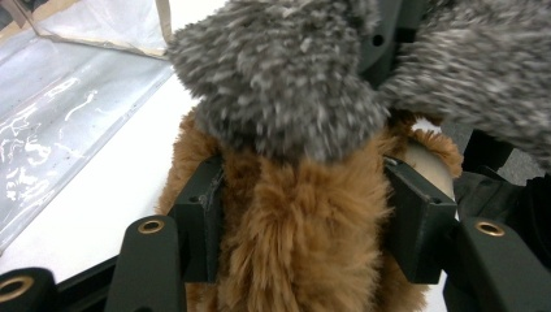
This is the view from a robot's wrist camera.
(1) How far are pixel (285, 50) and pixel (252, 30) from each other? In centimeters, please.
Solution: About 1.1 centimeters, straight-line.
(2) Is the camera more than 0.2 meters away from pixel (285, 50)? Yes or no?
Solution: no
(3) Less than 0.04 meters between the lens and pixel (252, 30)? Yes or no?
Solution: no
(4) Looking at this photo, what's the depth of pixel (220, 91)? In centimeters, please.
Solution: Roughly 7.8 centimeters from the viewpoint.
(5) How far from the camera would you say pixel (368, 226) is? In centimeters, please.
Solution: Somewhere near 7.4 centimeters.
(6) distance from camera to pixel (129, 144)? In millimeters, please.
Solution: It's about 242 millimeters away.
